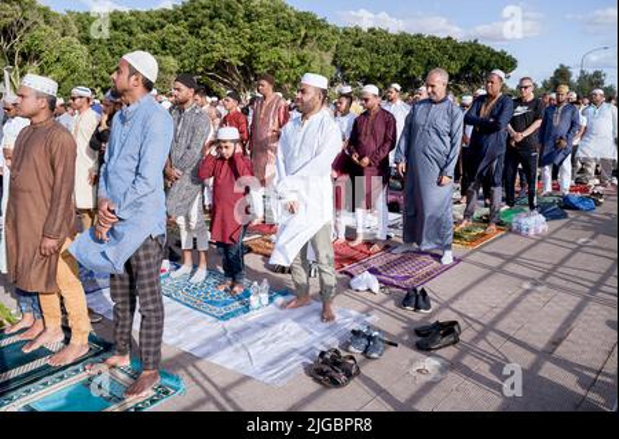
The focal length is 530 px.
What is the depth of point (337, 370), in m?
3.21
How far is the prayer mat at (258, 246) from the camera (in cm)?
613.3
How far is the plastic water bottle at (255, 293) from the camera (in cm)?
436.7
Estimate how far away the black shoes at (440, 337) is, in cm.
367.4
